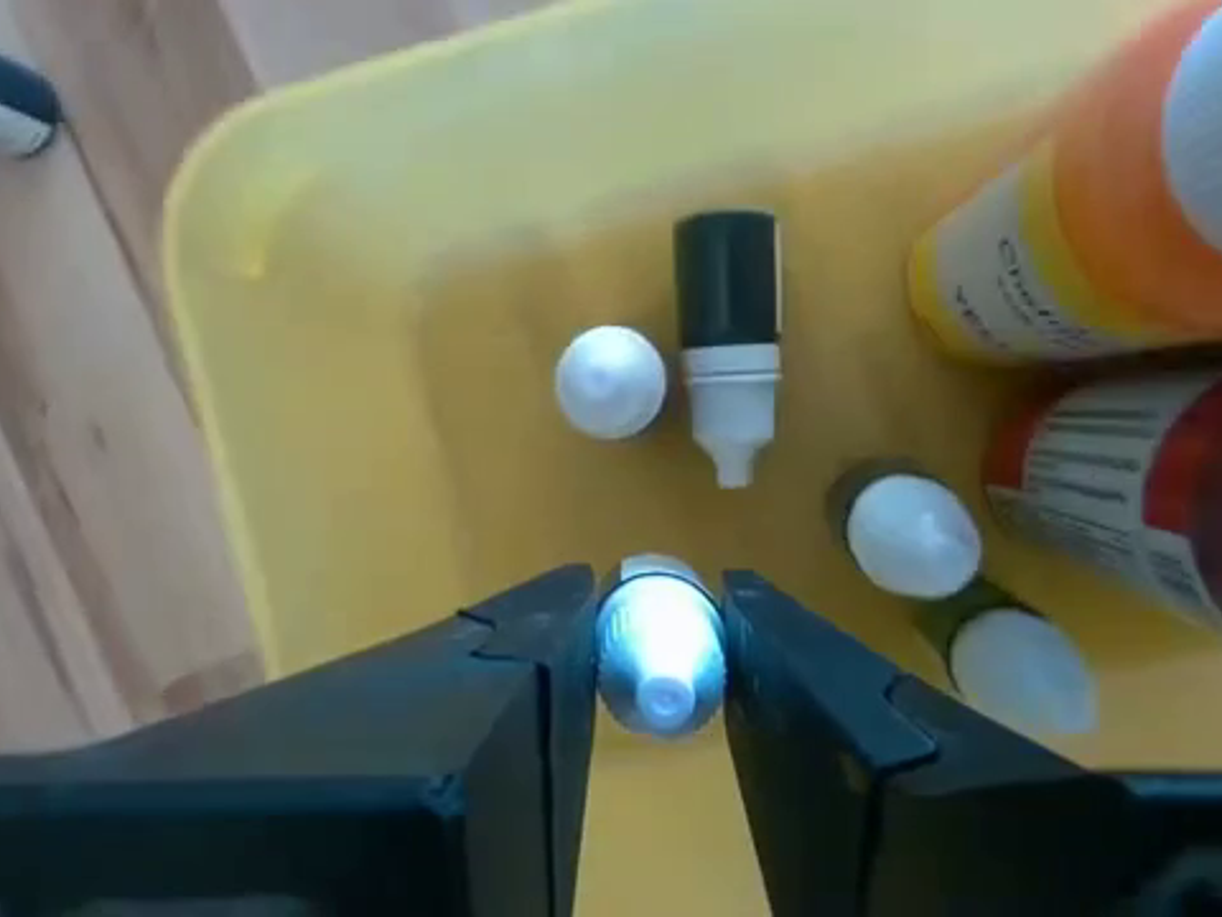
(1) Hey, which is nearer the camera, the white cap at pixel column 612, row 368 or the yellow tray at pixel column 426, row 205?
Solution: white cap
(2) Give me the depth of the bottle at pixel column 1177, row 227. Report lengths in cm.
Solution: 7.7
(3) What does the white cap at pixel column 612, row 368 measure across? Report lengths in cm.
Solution: 1.8
